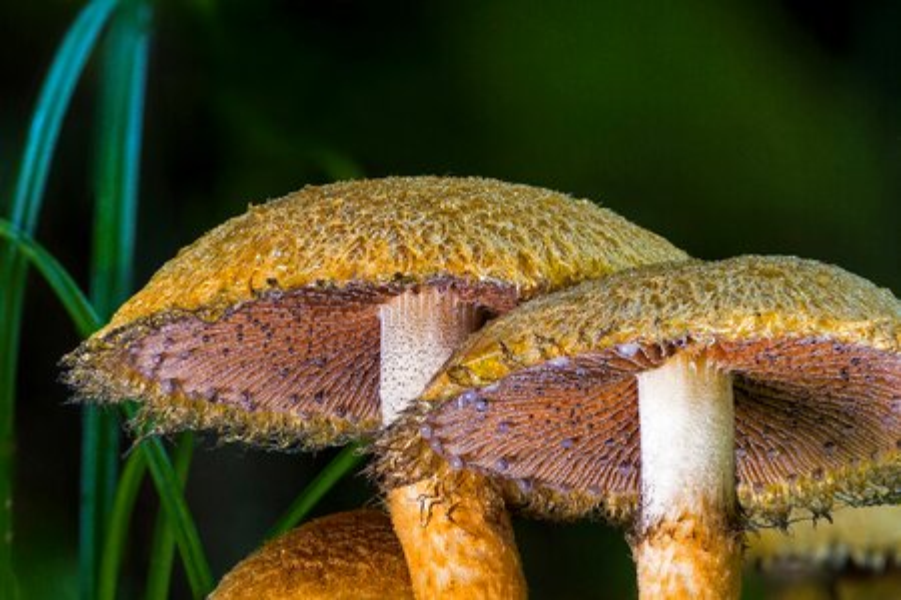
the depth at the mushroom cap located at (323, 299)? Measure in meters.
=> 0.199 m.
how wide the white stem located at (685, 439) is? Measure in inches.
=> 0.3 in.
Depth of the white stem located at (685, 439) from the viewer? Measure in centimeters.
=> 17.7 cm.
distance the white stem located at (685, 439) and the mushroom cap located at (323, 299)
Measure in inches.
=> 1.6 in.
